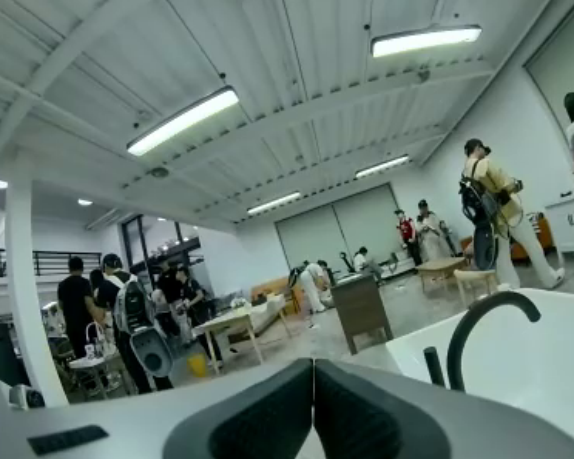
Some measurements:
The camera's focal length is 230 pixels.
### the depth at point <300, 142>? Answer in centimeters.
362.4 centimeters

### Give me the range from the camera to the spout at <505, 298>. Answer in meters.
0.265 meters

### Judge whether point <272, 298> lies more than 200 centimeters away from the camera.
Yes

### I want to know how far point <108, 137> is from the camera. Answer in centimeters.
216.2 centimeters

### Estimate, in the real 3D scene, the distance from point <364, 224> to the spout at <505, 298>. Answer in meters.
4.706 meters

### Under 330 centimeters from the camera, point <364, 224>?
No

